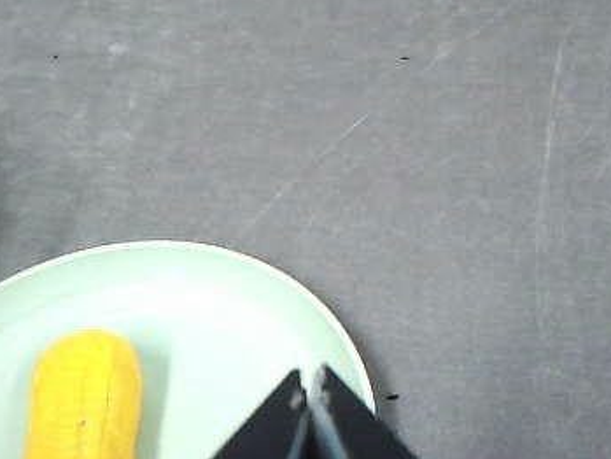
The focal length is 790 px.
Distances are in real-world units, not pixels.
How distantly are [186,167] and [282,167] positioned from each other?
54 millimetres

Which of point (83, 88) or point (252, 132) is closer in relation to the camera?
point (252, 132)

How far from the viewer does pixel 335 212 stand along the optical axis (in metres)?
0.412

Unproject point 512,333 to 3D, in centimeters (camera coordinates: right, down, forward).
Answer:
(9.2, 4.7, 35.2)

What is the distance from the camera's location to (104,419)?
0.289m

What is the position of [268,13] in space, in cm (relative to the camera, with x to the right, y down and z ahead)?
(-2.5, -15.0, 55.0)

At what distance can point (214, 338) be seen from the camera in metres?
0.352

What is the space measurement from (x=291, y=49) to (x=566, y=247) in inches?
8.99

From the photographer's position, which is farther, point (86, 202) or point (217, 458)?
point (86, 202)

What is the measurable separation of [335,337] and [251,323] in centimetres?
4.4

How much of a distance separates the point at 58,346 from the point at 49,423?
0.036 meters

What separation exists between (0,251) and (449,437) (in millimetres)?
242

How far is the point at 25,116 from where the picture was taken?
484 millimetres

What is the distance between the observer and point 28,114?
485 mm

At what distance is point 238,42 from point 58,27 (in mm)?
130

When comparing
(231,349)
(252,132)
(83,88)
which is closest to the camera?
(231,349)

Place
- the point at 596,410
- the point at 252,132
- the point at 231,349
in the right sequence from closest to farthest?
the point at 596,410, the point at 231,349, the point at 252,132

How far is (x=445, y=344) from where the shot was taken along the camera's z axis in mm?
350

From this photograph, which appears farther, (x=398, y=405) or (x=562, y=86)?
(x=562, y=86)

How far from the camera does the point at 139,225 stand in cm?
41.4

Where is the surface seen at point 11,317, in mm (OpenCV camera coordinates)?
(-131, 40, 354)

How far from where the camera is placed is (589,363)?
0.339 m

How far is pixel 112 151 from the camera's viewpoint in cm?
45.6
